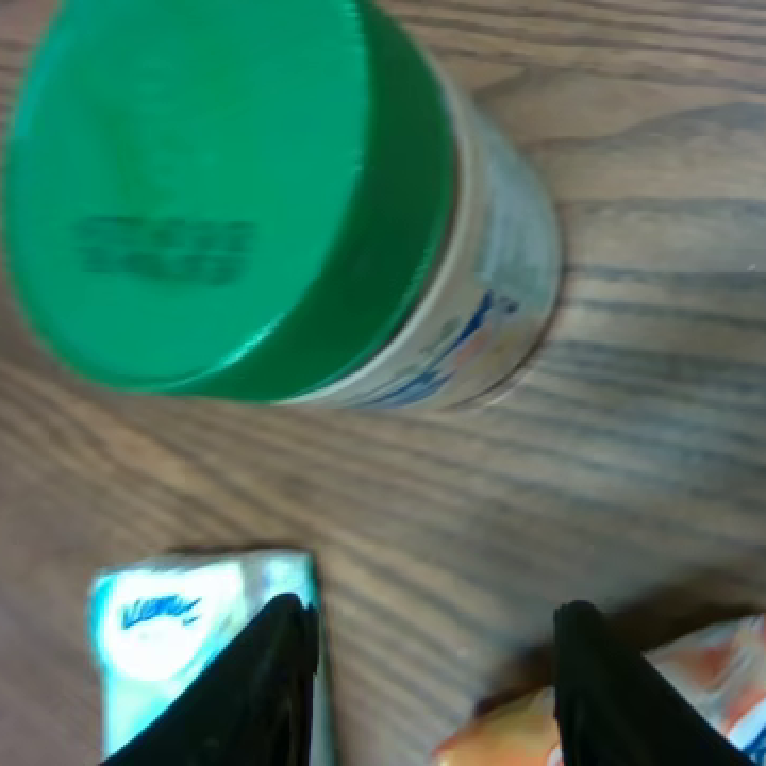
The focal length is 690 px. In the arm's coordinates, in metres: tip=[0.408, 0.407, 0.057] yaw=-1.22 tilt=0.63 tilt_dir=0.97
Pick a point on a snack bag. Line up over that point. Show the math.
Snack bag: pixel (739, 669)
Where the gripper would land: (562, 558)
Gap right in the image ≈ 0.036 m
Gap up in the image ≈ -0.015 m
Image right, in the arm's axes = (cos(yaw), sin(yaw)) = (cos(-1.22), sin(-1.22)) = (0.344, -0.939)
Image up, in the arm's axes = (-sin(yaw), cos(yaw)) = (0.939, 0.344)
Move = gap right · image right + gap up · image up = 0.036 · (0.344, -0.939) + (-0.015) · (0.939, 0.344) = (-0.002, -0.039) m
Goal = tip + move = (0.408, 0.407) + (-0.002, -0.039) = (0.406, 0.368) m
Length of the move = √((-0.002)² + (-0.039)²) = 0.039 m
Lined up before moving (within 0.02 m)? 0.039 ≥ 0.02, so no
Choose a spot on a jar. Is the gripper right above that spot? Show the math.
Jar: pixel (284, 243)
Where the gripper would land: (562, 558)
Gap right in the image ≈ -0.012 m
Gap up in the image ≈ 0.050 m
Image right, in the arm's axes = (cos(yaw), sin(yaw)) = (cos(-1.22), sin(-1.22)) = (0.344, -0.939)
Image up, in the arm's axes = (-sin(yaw), cos(yaw)) = (0.939, 0.344)
Move = gap right · image right + gap up · image up = -0.012 · (0.344, -0.939) + 0.050 · (0.939, 0.344) = (0.043, 0.028) m
Goal = tip + move = (0.408, 0.407) + (0.043, 0.028) = (0.451, 0.435) m
Length of the move = √(0.043² + 0.028²) = 0.051 m
Lined up (within 0.02 m)? 0.051 ≥ 0.02, so no
